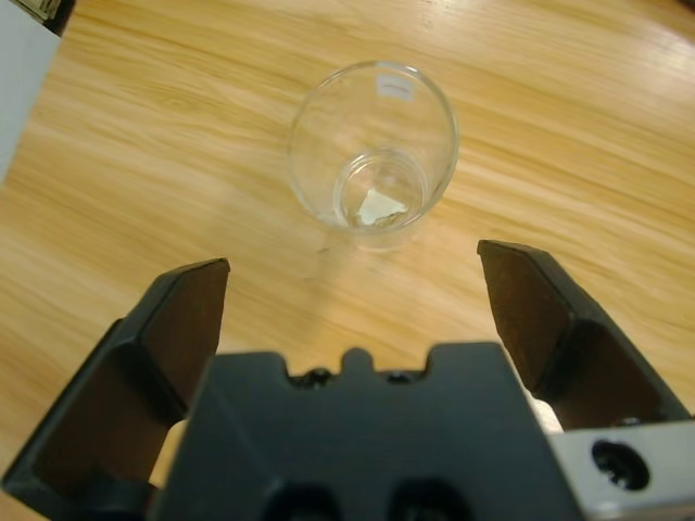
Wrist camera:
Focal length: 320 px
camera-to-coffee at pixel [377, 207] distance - 8.4 inches
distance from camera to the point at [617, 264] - 7.6 inches
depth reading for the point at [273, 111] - 9.2 inches
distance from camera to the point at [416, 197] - 8.4 inches
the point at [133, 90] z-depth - 10.0 inches
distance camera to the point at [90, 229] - 10.1 inches
